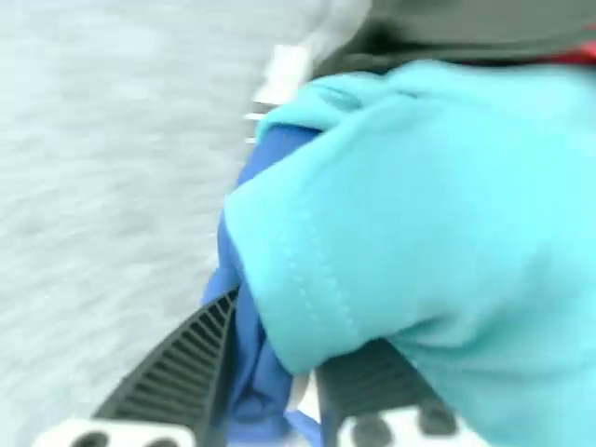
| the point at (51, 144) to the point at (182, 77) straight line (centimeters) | 9.4 |
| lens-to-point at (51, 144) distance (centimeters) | 26.4 |
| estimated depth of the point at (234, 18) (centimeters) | 24.3 |
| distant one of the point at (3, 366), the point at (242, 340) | point at (3, 366) |
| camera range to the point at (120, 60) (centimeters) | 25.4 |
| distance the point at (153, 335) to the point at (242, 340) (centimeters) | 17.0 |
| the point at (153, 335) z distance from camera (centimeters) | 25.9 |
